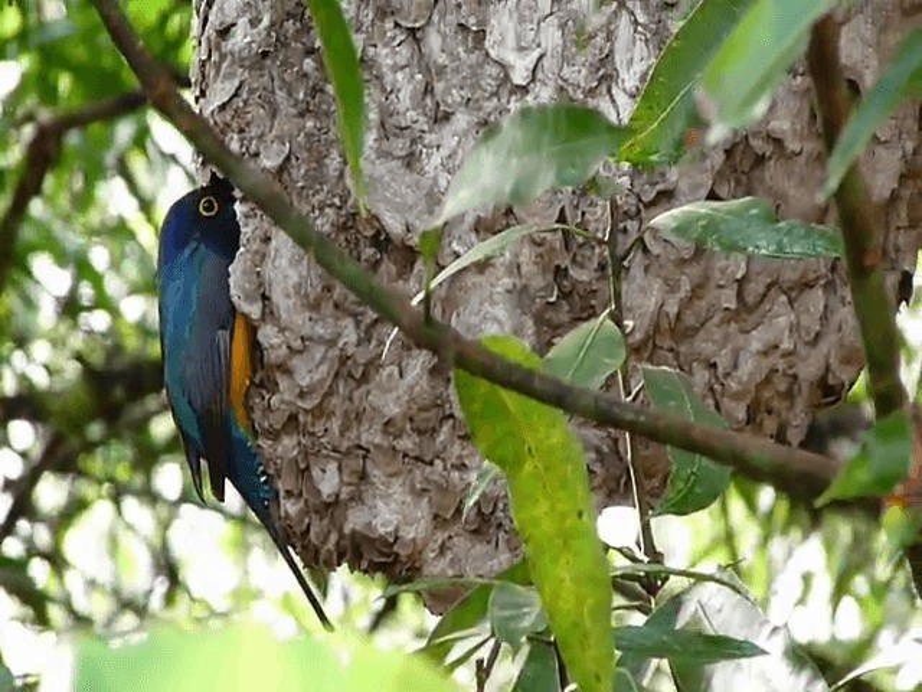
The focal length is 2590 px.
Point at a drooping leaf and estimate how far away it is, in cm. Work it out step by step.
Pixel: (481, 255)
Edges: (385, 342), (572, 227)
Apparent size = sqrt((572 - 385)**2 + (342 - 227)**2) = 220 px
Actual size ~ 8.9 cm
Distance from the camera = focal length * actual size / apparent size = 2590 * 8.9 / 220 = 104.8 cm
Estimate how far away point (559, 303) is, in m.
1.445
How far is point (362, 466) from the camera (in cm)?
151.0
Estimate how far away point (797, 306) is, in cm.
147.4
